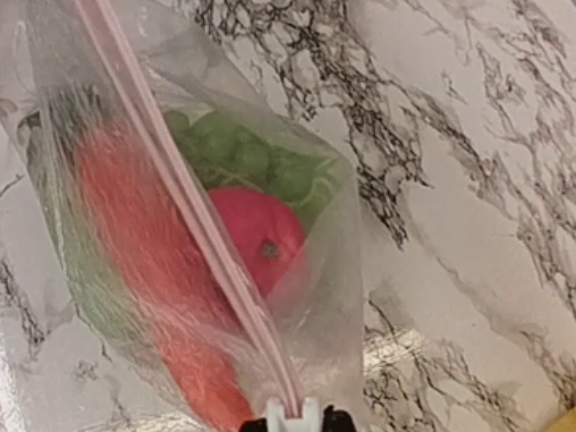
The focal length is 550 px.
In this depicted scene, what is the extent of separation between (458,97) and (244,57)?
18.6cm

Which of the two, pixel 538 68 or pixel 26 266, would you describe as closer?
pixel 26 266

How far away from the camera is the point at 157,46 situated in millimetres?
432

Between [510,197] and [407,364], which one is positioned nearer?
[407,364]

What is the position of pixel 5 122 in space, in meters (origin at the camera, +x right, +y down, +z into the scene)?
(-0.226, -0.071, 0.393)

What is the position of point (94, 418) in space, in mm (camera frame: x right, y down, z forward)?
(-126, 135, 328)

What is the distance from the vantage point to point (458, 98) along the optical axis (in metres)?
0.447

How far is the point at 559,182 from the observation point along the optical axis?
1.409 ft

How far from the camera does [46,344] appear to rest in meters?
0.341

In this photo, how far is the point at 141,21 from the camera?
440mm

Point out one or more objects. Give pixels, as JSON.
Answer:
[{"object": "red tomato", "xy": [261, 236]}]

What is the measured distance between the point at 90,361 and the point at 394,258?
223mm

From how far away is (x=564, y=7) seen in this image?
0.511 meters

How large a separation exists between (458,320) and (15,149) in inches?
14.07

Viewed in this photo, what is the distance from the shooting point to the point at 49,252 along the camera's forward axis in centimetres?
36.2

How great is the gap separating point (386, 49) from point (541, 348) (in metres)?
0.280

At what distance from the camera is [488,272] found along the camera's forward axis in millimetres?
394
